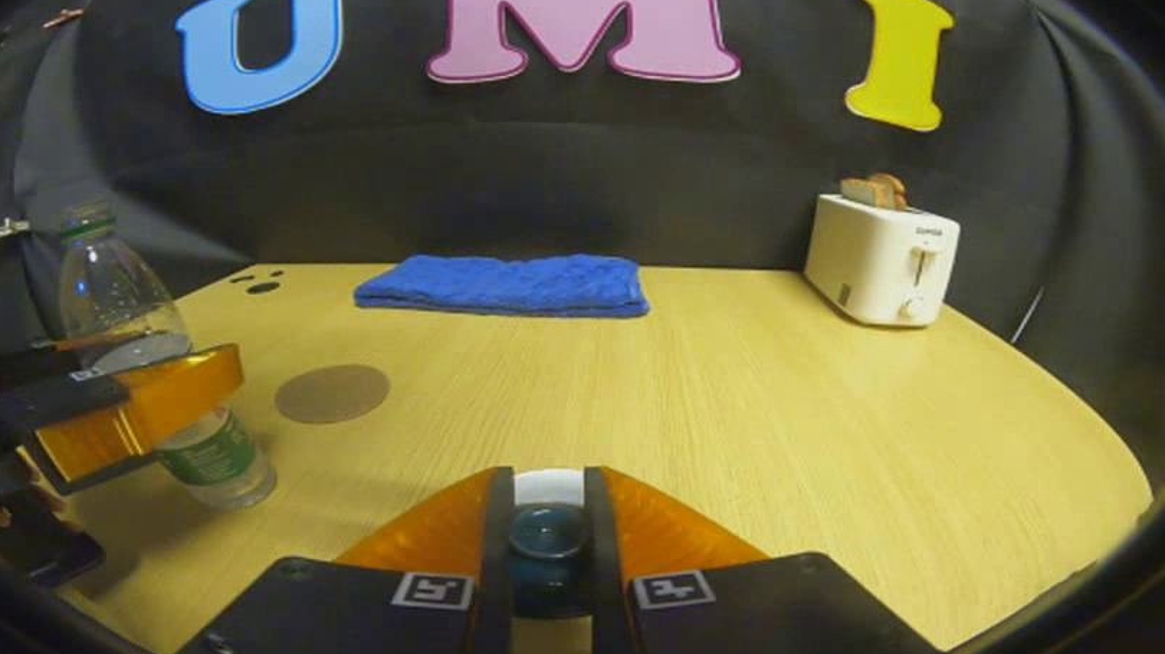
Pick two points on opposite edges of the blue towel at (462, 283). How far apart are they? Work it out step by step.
Real size ≈ 36.8 cm
Edges: (366, 282), (640, 286)
Size in the image = √((640 − 366)² + (286 − 282)²) = 274 px
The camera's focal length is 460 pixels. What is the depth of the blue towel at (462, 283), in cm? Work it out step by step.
Distance from the camera = focal length × real size / size in the image = 460 × 36.8 / 274 = 61.8 cm
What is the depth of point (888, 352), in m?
0.412
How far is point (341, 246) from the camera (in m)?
0.723
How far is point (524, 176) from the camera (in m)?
0.634
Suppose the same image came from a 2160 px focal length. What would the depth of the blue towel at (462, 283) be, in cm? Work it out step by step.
Distance from the camera = focal length × real size / size in the image = 2160 × 36.8 / 274 = 290.1 cm
